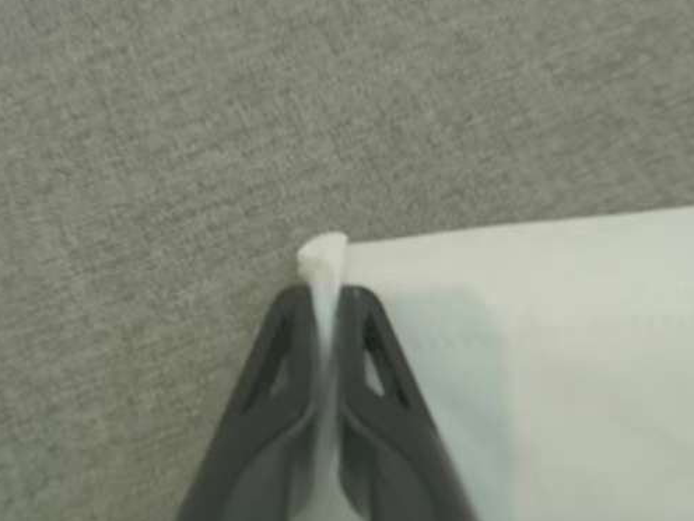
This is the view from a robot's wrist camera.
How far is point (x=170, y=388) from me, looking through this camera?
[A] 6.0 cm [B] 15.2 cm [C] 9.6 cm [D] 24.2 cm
[C] 9.6 cm
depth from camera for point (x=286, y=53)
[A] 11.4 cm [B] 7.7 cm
[A] 11.4 cm
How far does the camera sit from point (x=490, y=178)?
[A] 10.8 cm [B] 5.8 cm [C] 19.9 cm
[A] 10.8 cm
